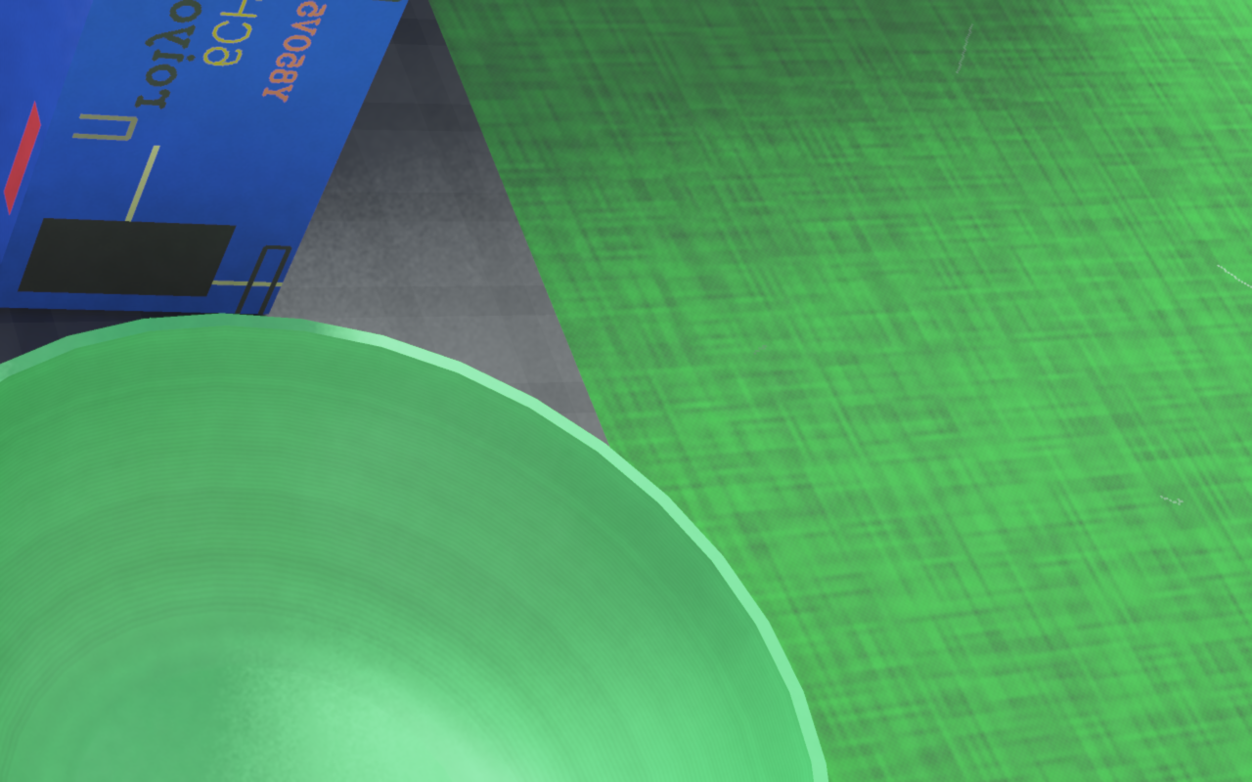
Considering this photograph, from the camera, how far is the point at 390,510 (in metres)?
0.620

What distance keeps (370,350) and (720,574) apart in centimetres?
7.9

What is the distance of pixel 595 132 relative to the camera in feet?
2.451

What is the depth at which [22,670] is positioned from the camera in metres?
0.578

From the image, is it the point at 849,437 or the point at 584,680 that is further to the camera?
the point at 849,437

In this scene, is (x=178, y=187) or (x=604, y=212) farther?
(x=604, y=212)

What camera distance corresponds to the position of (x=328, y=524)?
61.7cm

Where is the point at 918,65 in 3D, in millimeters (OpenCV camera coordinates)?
(74, -82, 810)

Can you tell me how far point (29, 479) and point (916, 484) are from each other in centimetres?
21.5

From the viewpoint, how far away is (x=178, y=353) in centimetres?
59.9

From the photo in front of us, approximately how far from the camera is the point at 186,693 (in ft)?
1.948

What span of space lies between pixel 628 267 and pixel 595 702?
0.459 feet

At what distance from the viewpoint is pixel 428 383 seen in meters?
0.616

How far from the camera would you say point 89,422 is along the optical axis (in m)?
0.592

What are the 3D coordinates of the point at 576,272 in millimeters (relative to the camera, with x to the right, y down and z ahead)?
(-11, -26, 714)

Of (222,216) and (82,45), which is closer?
(82,45)

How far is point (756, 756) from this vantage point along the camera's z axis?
1.951ft

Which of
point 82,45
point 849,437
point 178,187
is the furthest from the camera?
point 849,437

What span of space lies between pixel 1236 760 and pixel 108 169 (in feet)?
0.894

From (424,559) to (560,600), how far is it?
2.8cm

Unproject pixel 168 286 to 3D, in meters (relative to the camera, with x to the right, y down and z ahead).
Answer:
(-0.093, -0.021, 0.652)

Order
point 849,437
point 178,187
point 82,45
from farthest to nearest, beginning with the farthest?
1. point 849,437
2. point 178,187
3. point 82,45

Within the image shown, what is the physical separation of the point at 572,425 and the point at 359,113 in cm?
13.2
